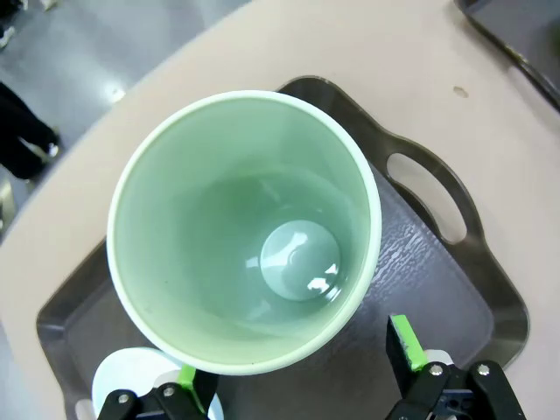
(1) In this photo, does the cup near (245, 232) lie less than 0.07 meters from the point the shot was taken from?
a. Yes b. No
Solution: b
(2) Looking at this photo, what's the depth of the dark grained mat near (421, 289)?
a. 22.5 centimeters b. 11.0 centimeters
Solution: a
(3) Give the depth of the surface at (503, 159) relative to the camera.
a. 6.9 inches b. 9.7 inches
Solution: b
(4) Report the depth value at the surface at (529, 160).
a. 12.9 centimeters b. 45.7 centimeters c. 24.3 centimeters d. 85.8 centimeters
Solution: c
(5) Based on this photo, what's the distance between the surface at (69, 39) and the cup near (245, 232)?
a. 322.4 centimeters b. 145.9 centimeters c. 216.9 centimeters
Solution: c
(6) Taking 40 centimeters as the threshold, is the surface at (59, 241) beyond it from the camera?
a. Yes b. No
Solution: b
